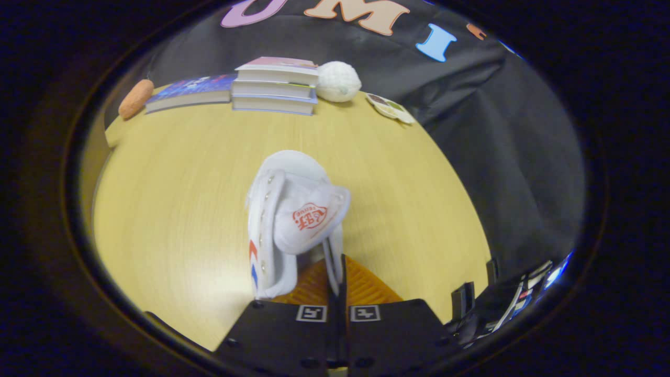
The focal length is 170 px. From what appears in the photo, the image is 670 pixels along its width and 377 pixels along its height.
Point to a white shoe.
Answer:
(293,220)

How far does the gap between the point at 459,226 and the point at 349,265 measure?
0.940 feet

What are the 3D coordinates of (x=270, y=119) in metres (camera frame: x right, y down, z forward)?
(-0.131, -0.168, 0.282)

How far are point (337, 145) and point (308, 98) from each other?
0.448 ft

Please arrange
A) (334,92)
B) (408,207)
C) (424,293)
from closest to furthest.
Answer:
(424,293) < (408,207) < (334,92)

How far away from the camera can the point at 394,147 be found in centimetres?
36.8

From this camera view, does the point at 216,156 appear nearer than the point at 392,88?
Yes

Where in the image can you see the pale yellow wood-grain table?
(172, 199)

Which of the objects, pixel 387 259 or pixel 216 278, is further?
pixel 387 259

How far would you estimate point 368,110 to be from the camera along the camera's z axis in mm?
448

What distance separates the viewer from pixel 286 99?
0.889ft

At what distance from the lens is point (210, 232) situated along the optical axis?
14.0 cm

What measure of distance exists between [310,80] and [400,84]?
56.6cm

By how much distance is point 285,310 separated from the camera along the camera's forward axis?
0.204 ft

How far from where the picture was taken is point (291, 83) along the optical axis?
0.246 metres

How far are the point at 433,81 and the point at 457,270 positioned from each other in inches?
33.95

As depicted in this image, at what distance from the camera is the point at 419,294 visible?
0.556 feet

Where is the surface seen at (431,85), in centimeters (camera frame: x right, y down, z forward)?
(43.7, -59.7, 56.0)

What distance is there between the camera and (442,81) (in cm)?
53.0
